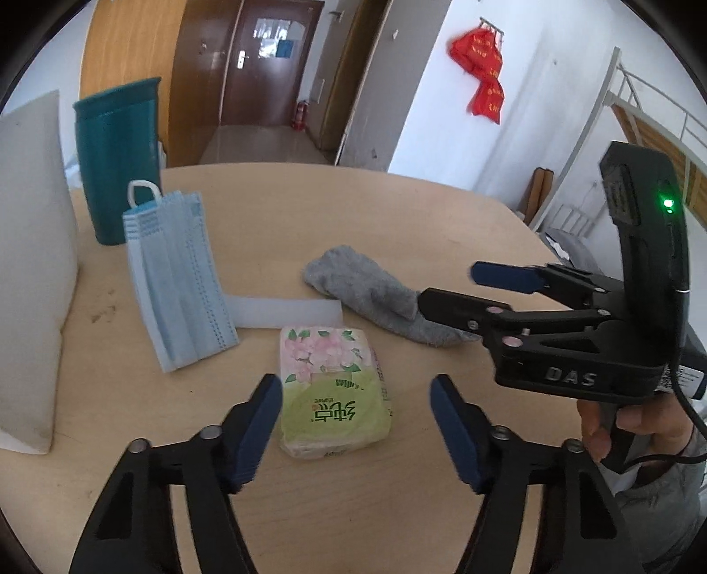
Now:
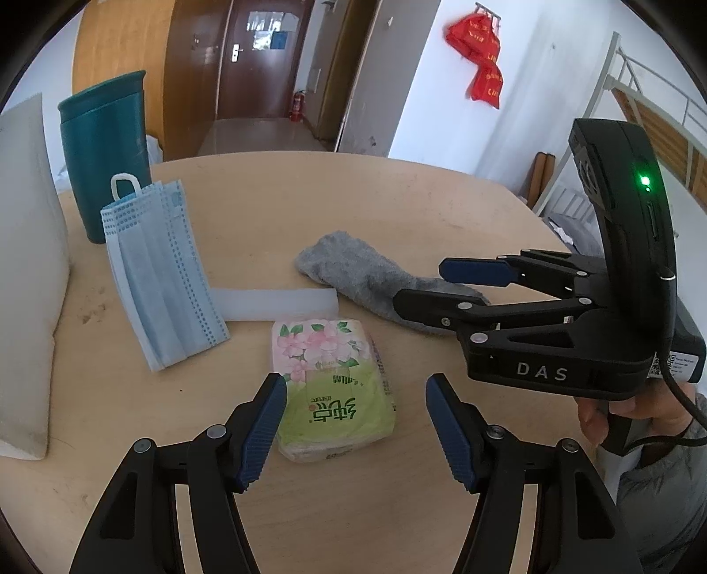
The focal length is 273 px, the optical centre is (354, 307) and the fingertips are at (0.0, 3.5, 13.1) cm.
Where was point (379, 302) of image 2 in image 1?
[381, 313]
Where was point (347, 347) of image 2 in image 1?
[350, 354]
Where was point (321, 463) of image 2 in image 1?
[321, 460]
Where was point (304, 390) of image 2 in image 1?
[308, 391]
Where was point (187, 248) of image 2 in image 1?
[203, 256]
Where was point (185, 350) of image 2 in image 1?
[197, 353]
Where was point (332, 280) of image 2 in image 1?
[338, 292]
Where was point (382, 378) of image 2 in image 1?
[381, 385]
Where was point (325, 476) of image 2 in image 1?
[326, 472]
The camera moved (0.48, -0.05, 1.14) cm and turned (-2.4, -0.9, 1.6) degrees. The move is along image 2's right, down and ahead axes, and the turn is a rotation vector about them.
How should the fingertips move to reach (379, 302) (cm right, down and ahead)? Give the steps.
Same point in image 1: (381, 313)
Lens distortion: small
With the camera's turn undone = (381, 313) rotated by (2.4, 0.9, -1.6) degrees = (385, 301)
Parallax in x = 385 − 379 = 6 px, too small to triangulate
Estimated depth ≈ 17.3 cm
Right of the camera = (x − centre x) × depth ÷ focal length = (379 − 354) × 17.3 ÷ 273 = 1.6 cm
Down from the camera = (y − centre y) × depth ÷ focal length = (302 − 307) × 17.3 ÷ 273 = -0.3 cm
From the fingertips = (right, down, depth) − fingertips = (1.6, -0.3, 17.3) − (0.0, 3.5, 13.1) = (1.6, -3.8, 4.2) cm
Between the fingers? no
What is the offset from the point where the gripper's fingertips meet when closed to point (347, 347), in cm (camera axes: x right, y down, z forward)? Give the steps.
Same point in image 1: (350, 354)
Lens distortion: small
With the camera's turn undone = (350, 354) rotated by (2.4, 0.9, -1.6) degrees = (355, 342)
Parallax in x = 355 − 347 = 8 px, too small to triangulate
Estimated depth ≈ 14.0 cm
Right of the camera = (x − centre x) × depth ÷ focal length = (347 − 354) × 14.0 ÷ 273 = -0.4 cm
Down from the camera = (y − centre y) × depth ÷ focal length = (347 − 307) × 14.0 ÷ 273 = 2.1 cm
From the fingertips = (right, down, depth) − fingertips = (-0.4, 2.1, 14.0) − (0.0, 3.5, 13.1) = (-0.4, -1.4, 0.9) cm
Between the fingers? maybe
